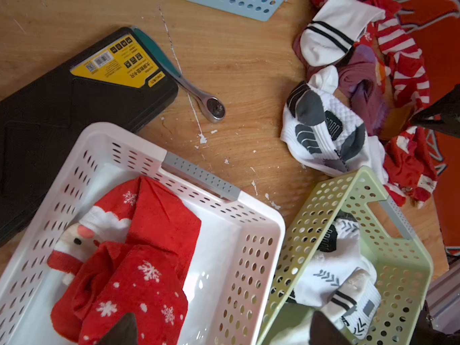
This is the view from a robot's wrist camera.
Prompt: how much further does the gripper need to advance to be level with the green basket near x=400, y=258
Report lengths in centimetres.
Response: Estimated 23.1 centimetres.

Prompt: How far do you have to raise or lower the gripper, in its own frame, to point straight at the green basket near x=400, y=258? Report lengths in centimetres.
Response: Move the gripper 17.2 centimetres down.

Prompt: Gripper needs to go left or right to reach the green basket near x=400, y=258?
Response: right

